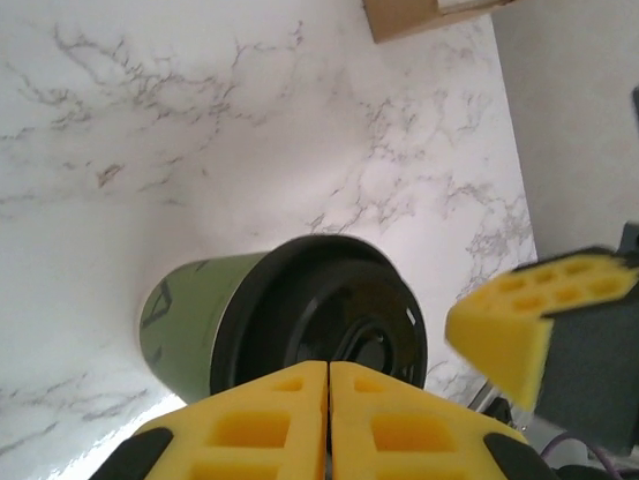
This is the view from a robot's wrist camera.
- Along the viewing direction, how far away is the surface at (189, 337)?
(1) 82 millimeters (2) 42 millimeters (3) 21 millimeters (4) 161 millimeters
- (4)
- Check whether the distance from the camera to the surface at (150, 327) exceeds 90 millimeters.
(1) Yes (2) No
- (1)
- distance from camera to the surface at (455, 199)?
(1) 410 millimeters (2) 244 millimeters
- (1)
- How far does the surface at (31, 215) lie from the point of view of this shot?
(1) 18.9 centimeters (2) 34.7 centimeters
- (1)
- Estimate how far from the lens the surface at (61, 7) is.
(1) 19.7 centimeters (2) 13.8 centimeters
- (1)
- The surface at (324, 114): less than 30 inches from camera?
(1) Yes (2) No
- (1)
